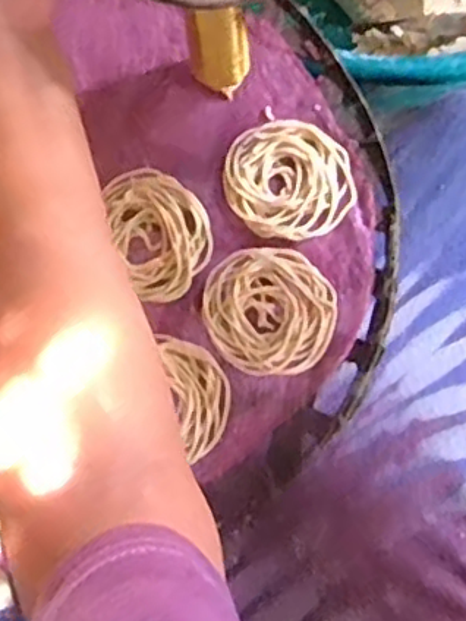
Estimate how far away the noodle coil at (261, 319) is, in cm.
46.3
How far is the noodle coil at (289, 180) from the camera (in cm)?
47.5
